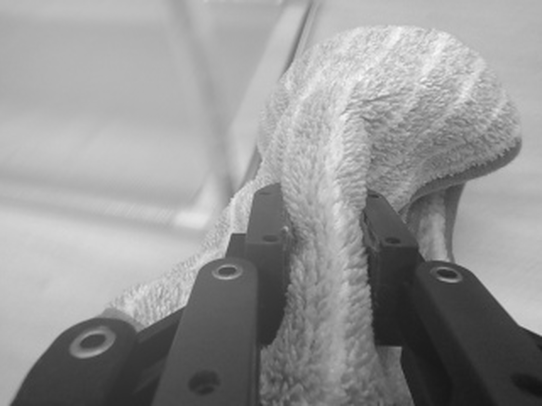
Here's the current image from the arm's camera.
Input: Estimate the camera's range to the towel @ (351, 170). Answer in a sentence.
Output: The depth of the towel @ (351, 170) is 9.1 centimetres.
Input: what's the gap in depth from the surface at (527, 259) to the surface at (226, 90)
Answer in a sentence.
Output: The additional distance from the camera to the surface at (226, 90), beyond the surface at (527, 259), is 9.2 centimetres.
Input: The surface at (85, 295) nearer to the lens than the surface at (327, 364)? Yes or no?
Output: No.
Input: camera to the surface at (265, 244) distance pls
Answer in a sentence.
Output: Looking through the camera, the surface at (265, 244) is about 7.7 centimetres away.
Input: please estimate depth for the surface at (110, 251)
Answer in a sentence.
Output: The surface at (110, 251) sits 17.4 centimetres from the camera.
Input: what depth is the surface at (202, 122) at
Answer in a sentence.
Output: As far as I can tell, the surface at (202, 122) is 23.0 centimetres from the camera.
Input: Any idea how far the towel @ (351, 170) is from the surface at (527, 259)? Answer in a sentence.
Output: In the real scene, the towel @ (351, 170) and the surface at (527, 259) are separated by 12.0 centimetres, point to point.
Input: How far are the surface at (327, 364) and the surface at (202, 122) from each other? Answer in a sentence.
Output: Taking depth into account, the surface at (327, 364) and the surface at (202, 122) are 18.7 centimetres apart.
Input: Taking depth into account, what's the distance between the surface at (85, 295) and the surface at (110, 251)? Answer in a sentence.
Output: The distance from the surface at (85, 295) to the surface at (110, 251) is 2.2 centimetres.
